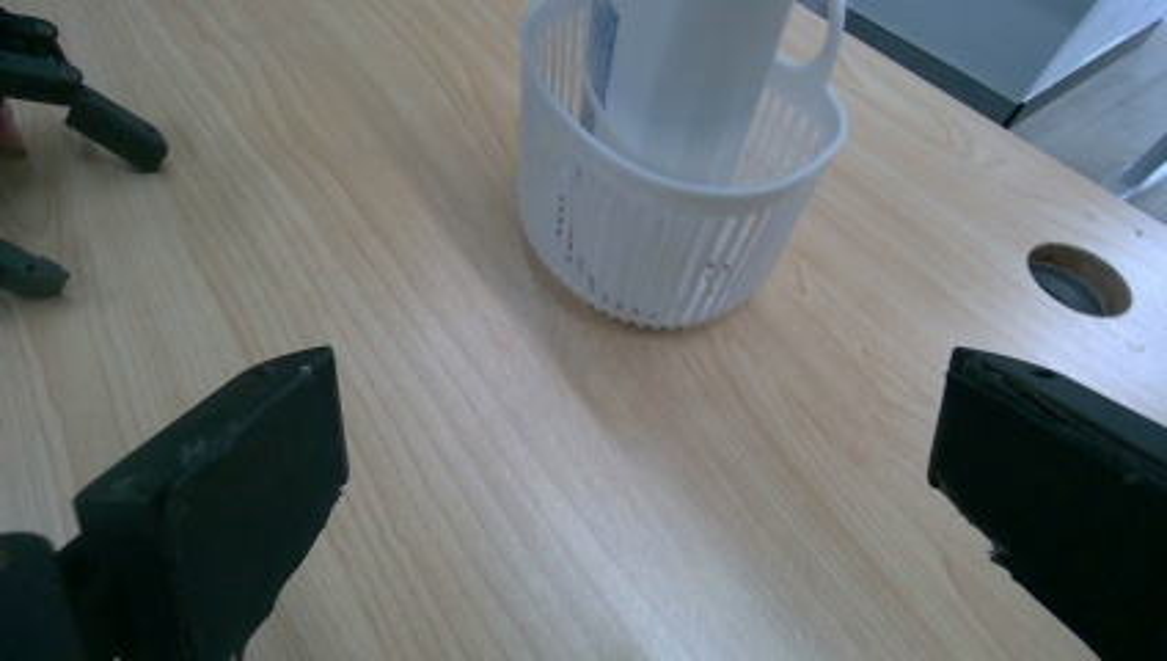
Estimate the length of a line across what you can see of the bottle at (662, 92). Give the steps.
Actual size ≈ 6.0 cm
Edges: (590, 92), (761, 92)
Apparent size = 761 − 590 = 171 px
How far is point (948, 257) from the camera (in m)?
0.308
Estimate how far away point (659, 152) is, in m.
0.199
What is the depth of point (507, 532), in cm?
21.2
